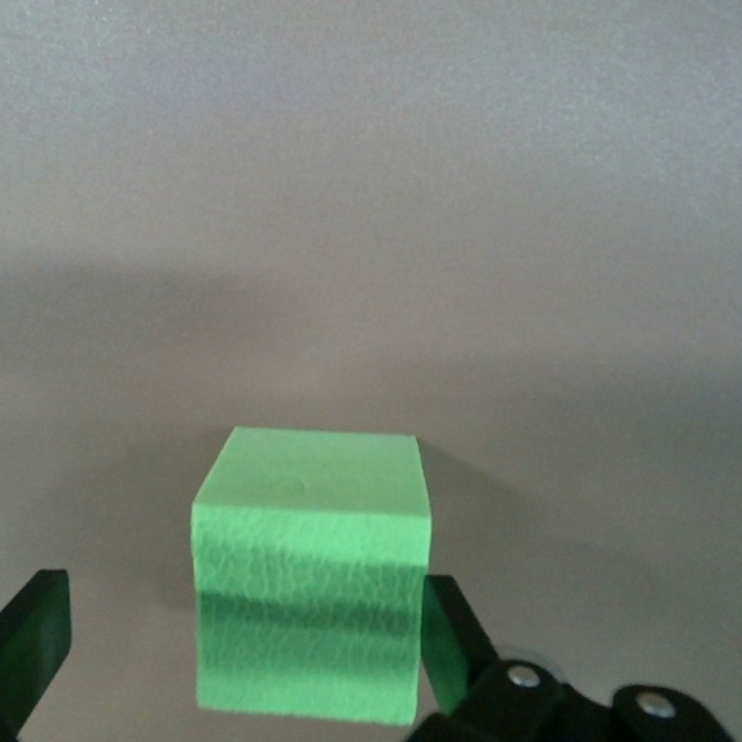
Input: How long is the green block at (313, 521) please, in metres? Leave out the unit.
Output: 0.079
